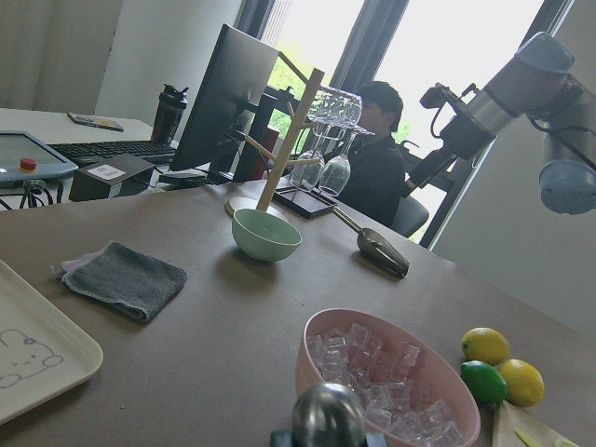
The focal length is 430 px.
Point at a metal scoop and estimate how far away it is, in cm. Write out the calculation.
Position in the image: (375, 247)
Opposite edges: (334, 207), (403, 276)
Size in the image = √((403 - 334)² + (276 - 207)²) = 98 px
Physical size ≈ 24.0 cm
Depth = focal length × physical size / size in the image = 430 × 24.0 / 98 = 105.3 cm
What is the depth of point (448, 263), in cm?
126.6
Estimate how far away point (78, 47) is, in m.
2.136
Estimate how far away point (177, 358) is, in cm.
47.9
